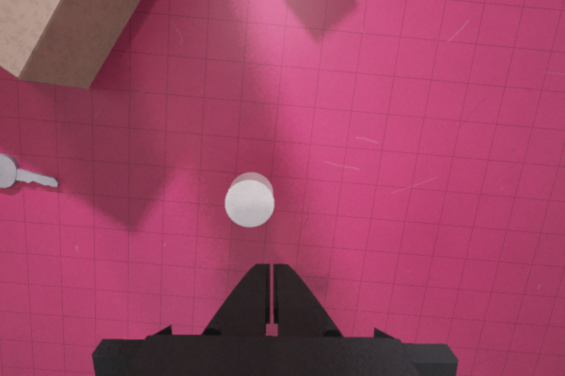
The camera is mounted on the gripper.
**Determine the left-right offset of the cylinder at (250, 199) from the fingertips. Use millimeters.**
Left by 14 mm

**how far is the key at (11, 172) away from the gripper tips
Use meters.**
Approximately 0.209 m

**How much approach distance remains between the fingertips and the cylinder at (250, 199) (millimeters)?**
Approximately 56 mm

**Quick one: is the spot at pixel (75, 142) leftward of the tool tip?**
Yes

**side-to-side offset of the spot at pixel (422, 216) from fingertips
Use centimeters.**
Right by 11.8 cm

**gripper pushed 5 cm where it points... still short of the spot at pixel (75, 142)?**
Yes

